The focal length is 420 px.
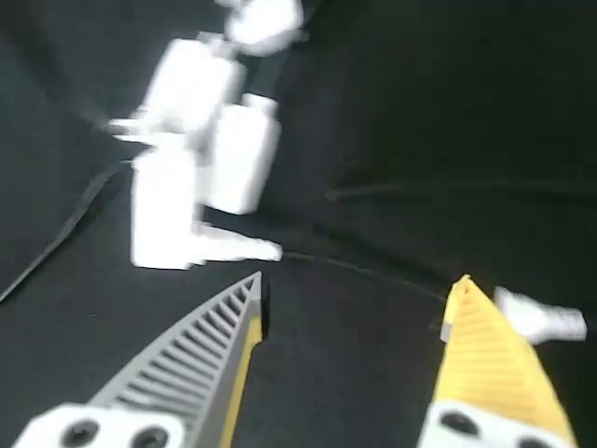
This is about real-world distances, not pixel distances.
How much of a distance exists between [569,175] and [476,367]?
0.487 ft

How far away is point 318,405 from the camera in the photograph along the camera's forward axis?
223 mm

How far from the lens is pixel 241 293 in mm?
121

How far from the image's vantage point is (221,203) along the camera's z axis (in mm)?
196

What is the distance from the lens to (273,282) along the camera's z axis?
0.220m

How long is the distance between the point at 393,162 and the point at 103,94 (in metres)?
0.154

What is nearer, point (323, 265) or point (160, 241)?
point (160, 241)

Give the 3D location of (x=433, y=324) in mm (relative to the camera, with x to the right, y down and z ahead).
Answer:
(72, 53, 212)

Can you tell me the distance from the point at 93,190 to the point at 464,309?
0.193m

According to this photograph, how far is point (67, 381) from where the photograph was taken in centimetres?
24.0

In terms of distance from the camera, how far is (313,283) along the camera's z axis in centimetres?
21.8

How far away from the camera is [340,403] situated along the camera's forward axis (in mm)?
221

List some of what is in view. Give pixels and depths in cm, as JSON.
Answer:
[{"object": "white blocks", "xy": [201, 159], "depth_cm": 19.8}]

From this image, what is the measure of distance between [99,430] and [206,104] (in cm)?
14.9

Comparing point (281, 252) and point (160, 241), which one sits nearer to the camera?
point (160, 241)

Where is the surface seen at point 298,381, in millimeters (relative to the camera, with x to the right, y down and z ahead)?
(5, 85, 223)

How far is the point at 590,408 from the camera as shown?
0.206 m
